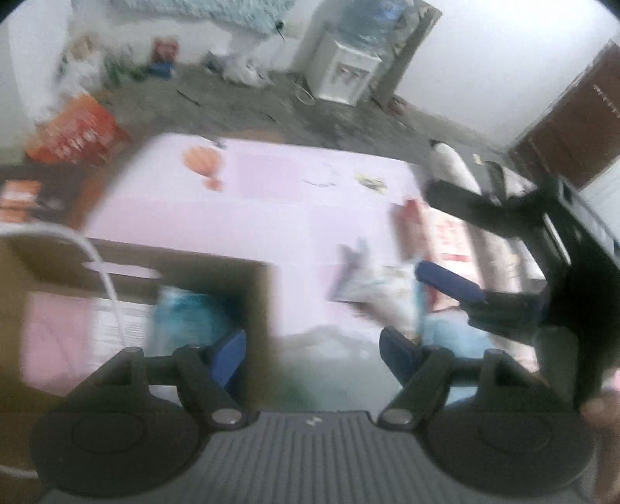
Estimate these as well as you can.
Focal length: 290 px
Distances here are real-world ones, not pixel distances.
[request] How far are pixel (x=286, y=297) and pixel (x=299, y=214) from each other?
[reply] About 12.8 centimetres.
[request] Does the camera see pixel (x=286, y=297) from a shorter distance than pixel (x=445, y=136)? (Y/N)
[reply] Y.
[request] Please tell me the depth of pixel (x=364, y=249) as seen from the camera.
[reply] About 42.8 centimetres.
